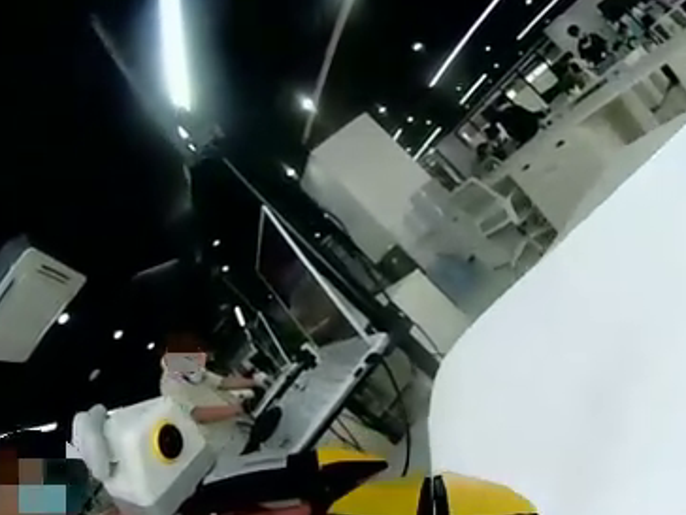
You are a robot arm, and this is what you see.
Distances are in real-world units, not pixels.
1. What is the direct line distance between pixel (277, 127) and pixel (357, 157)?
1.06 m
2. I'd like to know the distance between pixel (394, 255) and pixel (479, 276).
1.06 m
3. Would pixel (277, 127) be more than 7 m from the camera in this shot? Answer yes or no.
no
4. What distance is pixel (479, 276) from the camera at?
3.86 m
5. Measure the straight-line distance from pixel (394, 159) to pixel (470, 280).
1.81 m
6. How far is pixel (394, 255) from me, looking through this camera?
4.55 m
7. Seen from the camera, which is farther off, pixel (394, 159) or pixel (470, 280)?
pixel (394, 159)
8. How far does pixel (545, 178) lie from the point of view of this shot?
2.42 m
